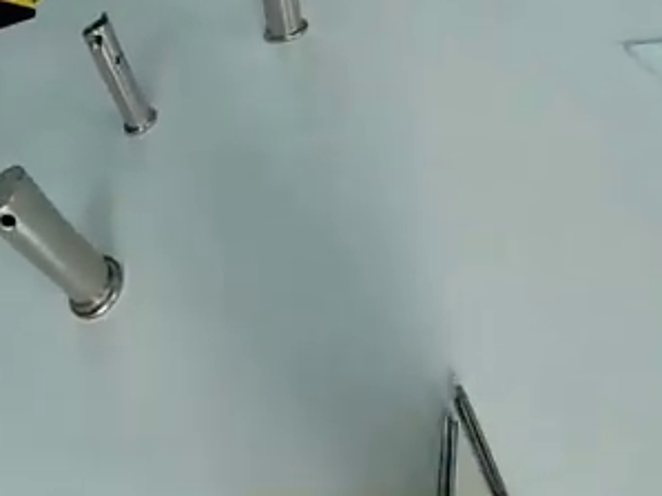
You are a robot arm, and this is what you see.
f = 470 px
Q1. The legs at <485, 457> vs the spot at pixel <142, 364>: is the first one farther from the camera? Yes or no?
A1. no

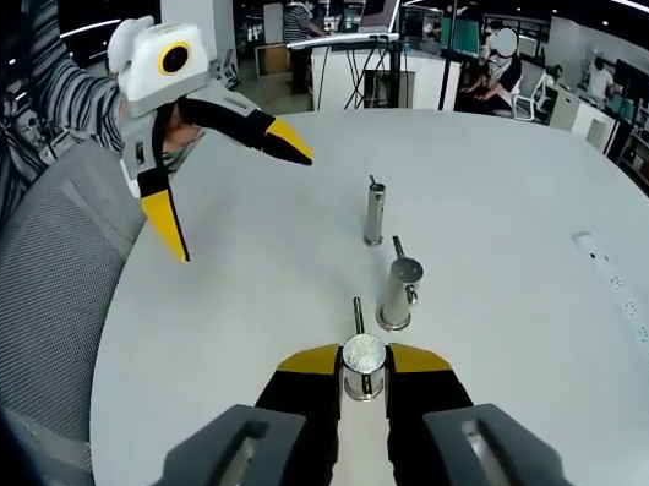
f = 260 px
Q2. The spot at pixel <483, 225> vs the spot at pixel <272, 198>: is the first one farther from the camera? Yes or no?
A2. no

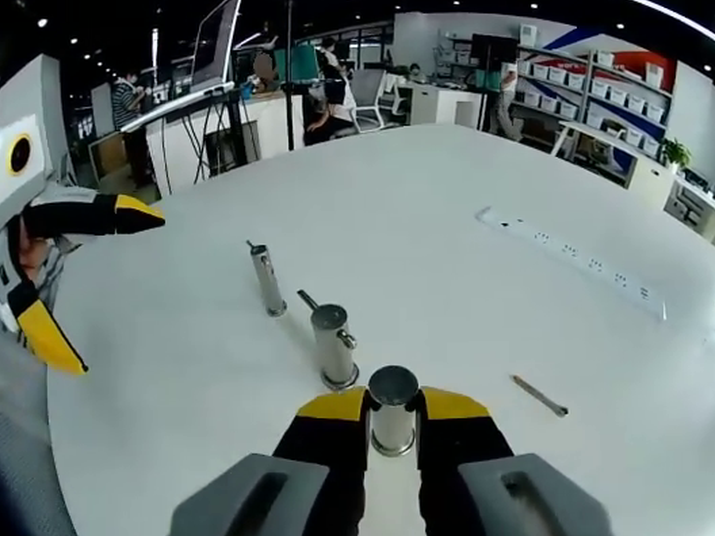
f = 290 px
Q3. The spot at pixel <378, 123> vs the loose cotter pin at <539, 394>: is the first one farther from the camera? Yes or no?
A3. yes

